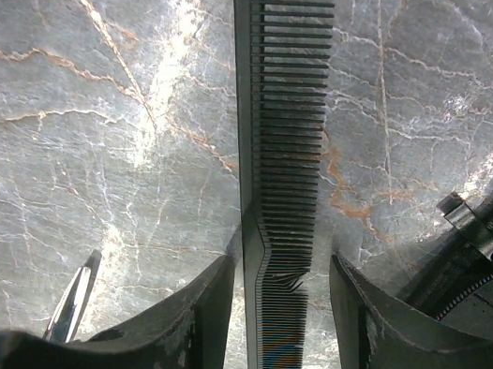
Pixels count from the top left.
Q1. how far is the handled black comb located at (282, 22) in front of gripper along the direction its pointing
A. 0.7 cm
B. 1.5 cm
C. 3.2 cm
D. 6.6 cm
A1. C. 3.2 cm

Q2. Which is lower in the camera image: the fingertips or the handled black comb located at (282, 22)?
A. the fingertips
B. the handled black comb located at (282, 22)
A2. A. the fingertips

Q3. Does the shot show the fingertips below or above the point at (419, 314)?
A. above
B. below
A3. A. above

